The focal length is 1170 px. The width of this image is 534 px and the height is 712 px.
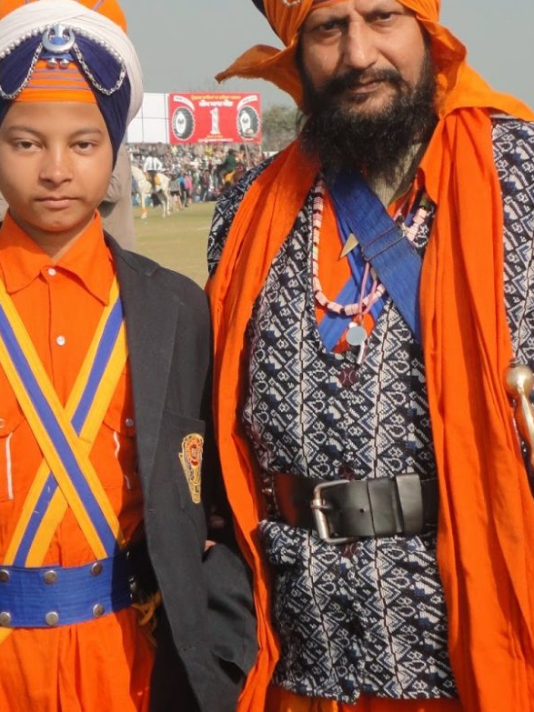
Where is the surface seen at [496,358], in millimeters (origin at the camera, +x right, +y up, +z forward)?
(387, -5, 2006)

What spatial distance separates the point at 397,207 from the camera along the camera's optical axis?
7.50 ft

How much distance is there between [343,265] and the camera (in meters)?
2.26

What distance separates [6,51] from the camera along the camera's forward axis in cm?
220

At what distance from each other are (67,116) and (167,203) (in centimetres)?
3738

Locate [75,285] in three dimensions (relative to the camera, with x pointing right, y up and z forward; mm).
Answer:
(-370, 136, 2256)

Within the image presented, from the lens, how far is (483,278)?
6.66 feet

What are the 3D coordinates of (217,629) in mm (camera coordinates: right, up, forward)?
(-92, -511, 2177)

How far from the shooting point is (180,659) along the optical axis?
2090 mm

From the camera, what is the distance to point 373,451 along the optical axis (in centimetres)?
212

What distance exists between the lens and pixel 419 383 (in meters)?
2.11

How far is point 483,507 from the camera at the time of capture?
202 centimetres

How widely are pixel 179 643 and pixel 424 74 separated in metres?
1.16

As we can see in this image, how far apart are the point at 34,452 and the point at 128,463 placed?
0.19 meters

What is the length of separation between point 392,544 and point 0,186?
99 centimetres

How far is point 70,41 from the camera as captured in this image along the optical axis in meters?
2.19

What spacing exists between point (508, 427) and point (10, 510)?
90cm

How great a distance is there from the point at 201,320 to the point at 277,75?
0.56 meters
